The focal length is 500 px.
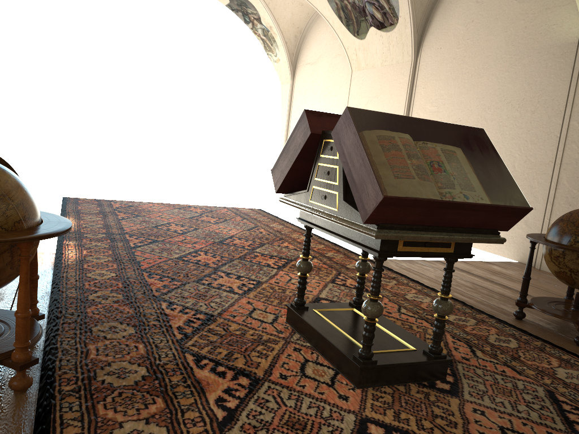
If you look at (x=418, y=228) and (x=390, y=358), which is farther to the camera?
(x=390, y=358)

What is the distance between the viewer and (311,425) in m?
3.01

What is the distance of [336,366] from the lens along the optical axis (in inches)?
151

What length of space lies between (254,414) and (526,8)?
9.81 m

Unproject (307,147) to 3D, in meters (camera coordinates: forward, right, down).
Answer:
(4.08, 0.15, -0.65)

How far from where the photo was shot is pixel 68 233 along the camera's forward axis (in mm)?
7414

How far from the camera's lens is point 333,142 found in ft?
12.4

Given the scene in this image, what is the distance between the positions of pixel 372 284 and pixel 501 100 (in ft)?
26.9

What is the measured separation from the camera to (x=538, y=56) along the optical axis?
9.42 m

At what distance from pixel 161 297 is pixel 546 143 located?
7.62 meters

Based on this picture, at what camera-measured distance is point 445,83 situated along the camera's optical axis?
463 inches

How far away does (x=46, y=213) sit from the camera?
3.59m

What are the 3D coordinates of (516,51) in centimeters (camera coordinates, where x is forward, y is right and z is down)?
(989, 448, -346)

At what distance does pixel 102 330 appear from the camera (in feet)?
13.3

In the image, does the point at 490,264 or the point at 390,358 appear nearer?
the point at 390,358

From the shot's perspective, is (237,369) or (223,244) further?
(223,244)

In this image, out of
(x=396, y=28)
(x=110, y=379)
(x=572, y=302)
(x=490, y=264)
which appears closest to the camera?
(x=110, y=379)

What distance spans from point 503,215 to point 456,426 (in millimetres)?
1443

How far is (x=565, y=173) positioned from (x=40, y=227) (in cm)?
850

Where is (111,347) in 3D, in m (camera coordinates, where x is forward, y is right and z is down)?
(3.77, -1.34, 0.90)

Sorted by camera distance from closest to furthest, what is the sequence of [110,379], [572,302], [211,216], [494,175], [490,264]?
1. [110,379]
2. [494,175]
3. [572,302]
4. [490,264]
5. [211,216]

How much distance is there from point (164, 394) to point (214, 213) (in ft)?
26.5

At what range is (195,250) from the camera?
23.9ft
